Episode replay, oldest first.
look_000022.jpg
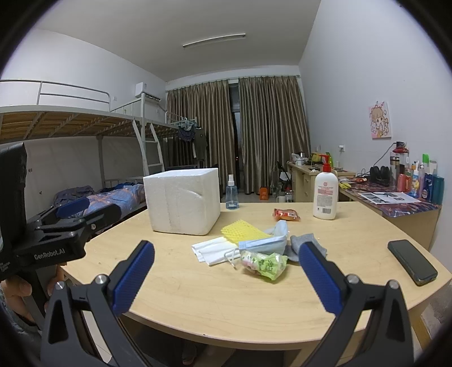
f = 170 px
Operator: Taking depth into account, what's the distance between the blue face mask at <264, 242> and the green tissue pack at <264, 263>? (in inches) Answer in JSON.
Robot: {"value_in": 1.7}
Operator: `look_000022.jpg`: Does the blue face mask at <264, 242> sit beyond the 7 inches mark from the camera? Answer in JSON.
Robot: {"value": true}
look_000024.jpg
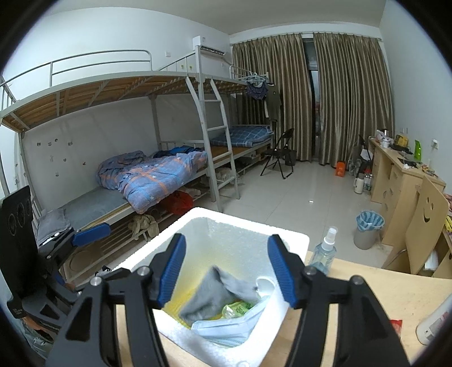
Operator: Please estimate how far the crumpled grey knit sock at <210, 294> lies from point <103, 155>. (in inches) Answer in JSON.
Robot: {"value_in": 85.5}
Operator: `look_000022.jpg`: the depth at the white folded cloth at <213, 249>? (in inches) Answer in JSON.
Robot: {"value_in": 13.9}
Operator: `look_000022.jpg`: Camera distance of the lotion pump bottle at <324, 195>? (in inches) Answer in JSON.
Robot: {"value_in": 18.1}
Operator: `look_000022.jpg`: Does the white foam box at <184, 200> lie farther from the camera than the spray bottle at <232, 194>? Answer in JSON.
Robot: {"value": false}
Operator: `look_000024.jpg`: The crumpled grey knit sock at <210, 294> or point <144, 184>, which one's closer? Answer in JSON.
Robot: {"value": "crumpled grey knit sock at <210, 294>"}
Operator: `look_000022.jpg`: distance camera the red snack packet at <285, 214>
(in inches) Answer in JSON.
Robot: {"value_in": 19.4}
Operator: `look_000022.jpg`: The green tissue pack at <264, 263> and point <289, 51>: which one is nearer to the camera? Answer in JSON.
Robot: {"value": "green tissue pack at <264, 263>"}
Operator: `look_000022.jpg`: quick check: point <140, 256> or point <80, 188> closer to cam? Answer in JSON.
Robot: {"value": "point <140, 256>"}
